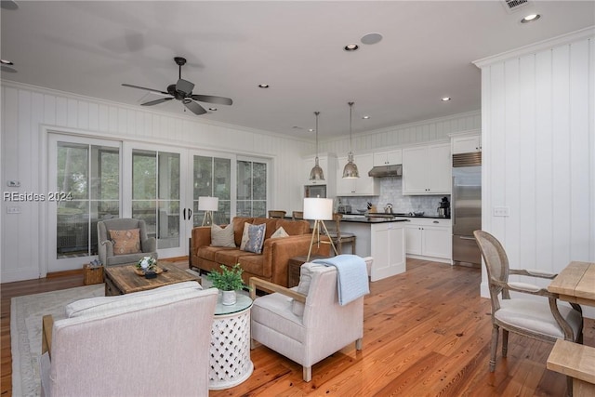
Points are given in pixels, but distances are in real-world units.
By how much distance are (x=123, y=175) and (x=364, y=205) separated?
5.36 metres

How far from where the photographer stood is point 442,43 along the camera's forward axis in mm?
3260

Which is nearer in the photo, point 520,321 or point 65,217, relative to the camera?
point 520,321

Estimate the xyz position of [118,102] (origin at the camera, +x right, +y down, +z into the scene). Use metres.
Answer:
(-3.06, -1.64, 5.22)

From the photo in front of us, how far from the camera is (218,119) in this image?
250 inches

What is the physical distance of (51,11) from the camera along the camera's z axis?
8.87 ft

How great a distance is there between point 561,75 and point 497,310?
2.67m

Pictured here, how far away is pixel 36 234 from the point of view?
4574mm

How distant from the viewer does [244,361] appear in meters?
2.09

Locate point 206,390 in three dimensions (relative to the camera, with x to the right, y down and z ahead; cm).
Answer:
(-45, 95, 152)

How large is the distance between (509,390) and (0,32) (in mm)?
5255

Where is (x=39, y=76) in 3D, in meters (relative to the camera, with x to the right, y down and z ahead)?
(-3.48, -1.64, 4.12)

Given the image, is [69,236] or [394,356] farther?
[69,236]

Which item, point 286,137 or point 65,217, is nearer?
point 65,217

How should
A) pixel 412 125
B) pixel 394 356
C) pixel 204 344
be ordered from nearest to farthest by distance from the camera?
pixel 204 344 < pixel 394 356 < pixel 412 125

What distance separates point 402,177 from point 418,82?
107 inches

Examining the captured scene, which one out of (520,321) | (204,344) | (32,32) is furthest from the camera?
(32,32)

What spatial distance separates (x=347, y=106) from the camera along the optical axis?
5434mm

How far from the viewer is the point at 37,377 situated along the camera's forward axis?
2064mm

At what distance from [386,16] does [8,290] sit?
5500 millimetres

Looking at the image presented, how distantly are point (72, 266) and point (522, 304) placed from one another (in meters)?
5.95

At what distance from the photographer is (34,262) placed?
4.55 meters

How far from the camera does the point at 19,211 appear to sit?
4438mm
